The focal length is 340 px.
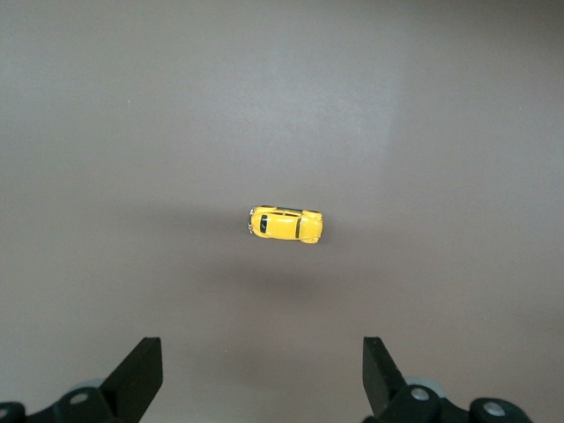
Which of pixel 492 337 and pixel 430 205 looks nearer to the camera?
pixel 430 205

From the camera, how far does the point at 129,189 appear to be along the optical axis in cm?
50.8

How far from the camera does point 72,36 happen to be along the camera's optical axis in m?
0.474

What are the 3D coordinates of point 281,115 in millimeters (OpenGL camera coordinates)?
(-5, 146, -495)

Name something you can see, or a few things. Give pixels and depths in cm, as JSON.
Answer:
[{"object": "car", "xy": [285, 224], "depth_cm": 48.4}]

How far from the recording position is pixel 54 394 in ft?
1.832

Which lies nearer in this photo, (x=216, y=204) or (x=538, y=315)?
(x=216, y=204)

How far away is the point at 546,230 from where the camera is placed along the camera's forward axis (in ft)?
1.731

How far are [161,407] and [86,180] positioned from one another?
15.29 inches

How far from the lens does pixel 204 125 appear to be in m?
0.496

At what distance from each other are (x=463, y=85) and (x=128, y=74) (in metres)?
0.484

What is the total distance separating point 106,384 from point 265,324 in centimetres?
44.5

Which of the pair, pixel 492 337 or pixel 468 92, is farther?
pixel 492 337

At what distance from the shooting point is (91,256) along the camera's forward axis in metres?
0.523

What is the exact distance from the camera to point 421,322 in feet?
1.796

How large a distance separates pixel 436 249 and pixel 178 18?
0.509 m

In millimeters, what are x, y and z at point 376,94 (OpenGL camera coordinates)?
(133, 175, -493)

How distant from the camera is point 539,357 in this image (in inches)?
22.08
